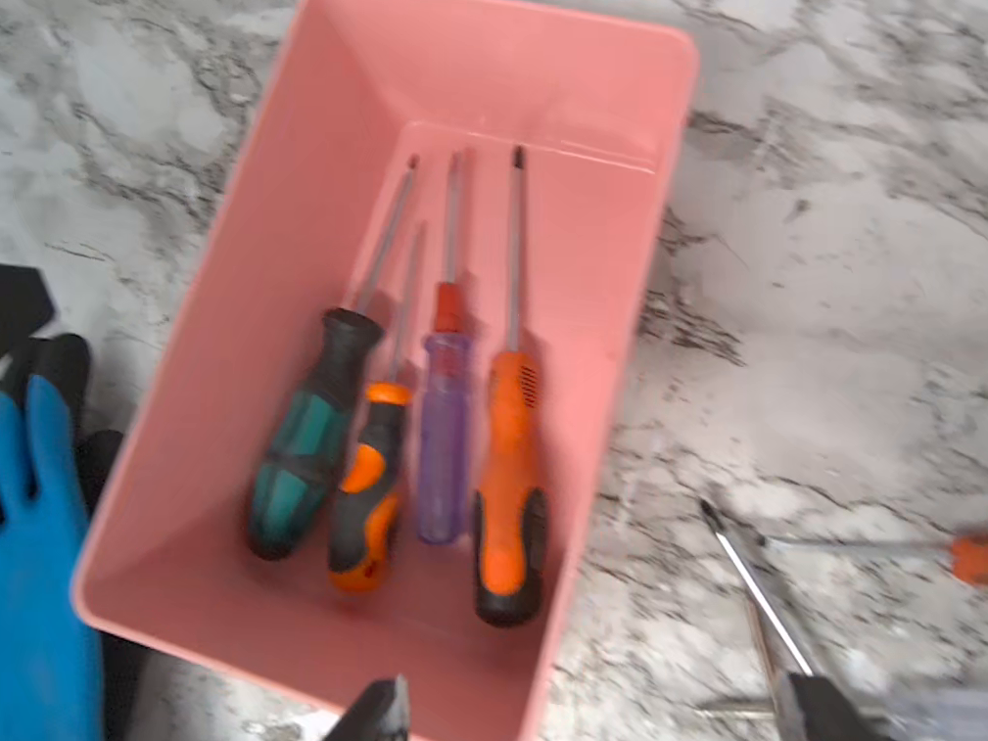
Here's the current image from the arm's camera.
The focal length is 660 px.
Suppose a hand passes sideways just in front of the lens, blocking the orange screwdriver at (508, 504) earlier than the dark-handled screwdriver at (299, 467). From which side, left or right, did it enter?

right

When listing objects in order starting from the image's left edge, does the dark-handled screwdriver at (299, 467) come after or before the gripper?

before

